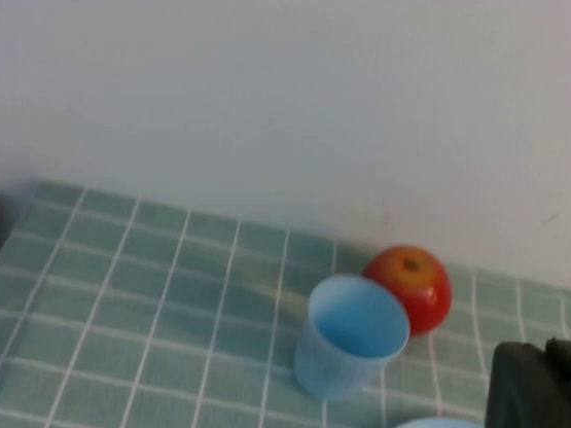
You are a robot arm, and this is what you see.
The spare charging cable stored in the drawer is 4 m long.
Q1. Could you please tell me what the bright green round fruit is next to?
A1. The round fruit is red, not green.

Q2. Estimate the real-world distance between the cup at (348,336) and the shiny apple at (412,285).
A2. 0.067 metres

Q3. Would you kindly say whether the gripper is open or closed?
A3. It can't be told from this view.

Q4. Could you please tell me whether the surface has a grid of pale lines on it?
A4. Yes, pale lines form a grid across the surface.

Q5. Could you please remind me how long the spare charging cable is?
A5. 4 m

